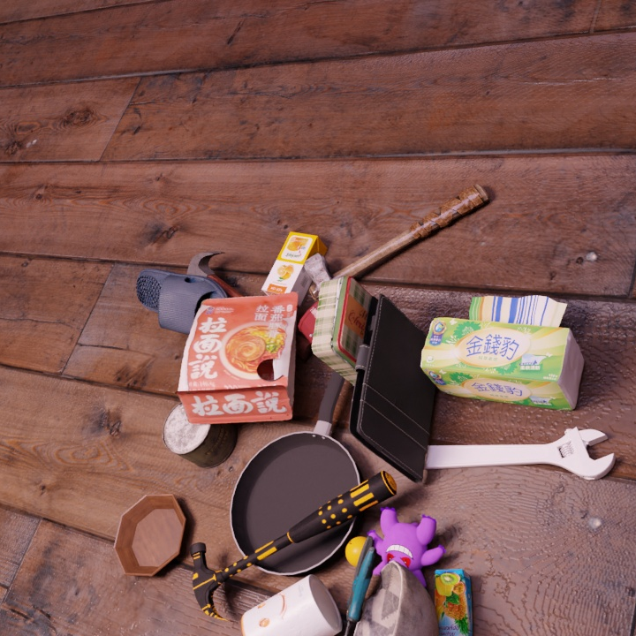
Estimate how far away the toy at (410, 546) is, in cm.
103.9
